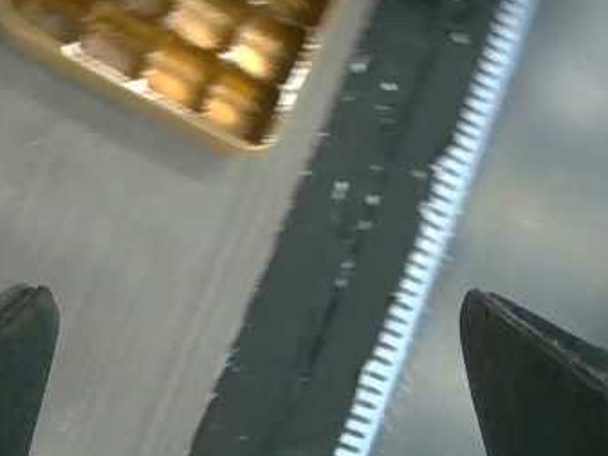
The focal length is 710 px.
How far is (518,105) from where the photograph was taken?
57.9 cm

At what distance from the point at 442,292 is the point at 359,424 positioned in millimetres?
118

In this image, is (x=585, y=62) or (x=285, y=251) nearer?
(x=285, y=251)

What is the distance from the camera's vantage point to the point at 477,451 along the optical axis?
562mm

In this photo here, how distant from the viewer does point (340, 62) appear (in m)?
0.519

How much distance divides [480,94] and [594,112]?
116mm

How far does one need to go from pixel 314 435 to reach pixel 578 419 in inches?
16.97

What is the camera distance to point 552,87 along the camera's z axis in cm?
59.2

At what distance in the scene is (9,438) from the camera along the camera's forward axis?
0.121 metres

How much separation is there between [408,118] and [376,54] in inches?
2.10

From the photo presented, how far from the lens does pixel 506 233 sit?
0.573 metres

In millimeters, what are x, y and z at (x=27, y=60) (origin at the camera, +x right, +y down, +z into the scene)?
(-174, -106, 434)

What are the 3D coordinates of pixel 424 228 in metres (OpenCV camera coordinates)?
(0.091, 0.000, 0.544)

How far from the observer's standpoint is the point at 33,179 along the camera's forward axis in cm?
43.6

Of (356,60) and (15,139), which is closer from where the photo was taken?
(15,139)

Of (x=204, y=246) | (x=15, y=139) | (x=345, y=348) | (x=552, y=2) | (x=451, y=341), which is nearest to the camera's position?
(x=15, y=139)

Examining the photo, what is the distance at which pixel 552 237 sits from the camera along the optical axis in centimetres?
59.1

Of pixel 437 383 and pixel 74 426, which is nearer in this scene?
pixel 74 426

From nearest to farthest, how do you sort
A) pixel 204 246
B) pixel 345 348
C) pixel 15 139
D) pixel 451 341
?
pixel 15 139 < pixel 204 246 < pixel 345 348 < pixel 451 341

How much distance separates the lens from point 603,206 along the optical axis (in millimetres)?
612

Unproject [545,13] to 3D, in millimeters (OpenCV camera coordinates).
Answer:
(200, -178, 590)

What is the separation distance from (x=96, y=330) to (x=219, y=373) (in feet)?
0.290

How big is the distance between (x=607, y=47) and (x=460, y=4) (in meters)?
0.150
